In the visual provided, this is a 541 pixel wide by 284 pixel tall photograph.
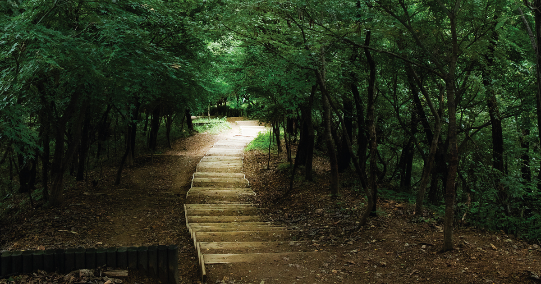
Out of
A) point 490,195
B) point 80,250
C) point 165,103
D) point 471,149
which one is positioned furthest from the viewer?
point 165,103

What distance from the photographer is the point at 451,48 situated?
6219 millimetres

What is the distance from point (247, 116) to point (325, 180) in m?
23.0

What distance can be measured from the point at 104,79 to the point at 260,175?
26.7ft

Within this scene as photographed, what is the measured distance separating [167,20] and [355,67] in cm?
475

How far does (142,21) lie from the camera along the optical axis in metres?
6.92

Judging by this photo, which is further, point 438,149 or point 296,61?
point 438,149

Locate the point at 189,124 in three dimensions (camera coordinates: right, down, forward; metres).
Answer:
(-5.96, -1.28, 22.86)

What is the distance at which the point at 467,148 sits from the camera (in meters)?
9.37

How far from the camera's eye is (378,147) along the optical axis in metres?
12.9

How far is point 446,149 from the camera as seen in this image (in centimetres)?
833

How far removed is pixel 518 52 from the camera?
739 cm

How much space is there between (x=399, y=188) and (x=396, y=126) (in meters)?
1.94

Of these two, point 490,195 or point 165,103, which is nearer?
point 490,195

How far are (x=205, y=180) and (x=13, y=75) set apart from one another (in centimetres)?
763

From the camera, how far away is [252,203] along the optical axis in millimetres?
9508

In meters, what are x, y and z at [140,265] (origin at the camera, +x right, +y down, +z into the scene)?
(-1.32, 1.26, 3.17)

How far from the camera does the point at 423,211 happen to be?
22.0 ft

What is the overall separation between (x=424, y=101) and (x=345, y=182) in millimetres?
3502

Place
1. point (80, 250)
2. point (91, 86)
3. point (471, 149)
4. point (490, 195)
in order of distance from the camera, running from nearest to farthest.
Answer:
point (80, 250), point (490, 195), point (91, 86), point (471, 149)

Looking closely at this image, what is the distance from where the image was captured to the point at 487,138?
10.4 m

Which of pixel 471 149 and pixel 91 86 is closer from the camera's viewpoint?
pixel 91 86

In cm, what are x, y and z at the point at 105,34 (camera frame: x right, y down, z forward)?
(-287, -187, 541)
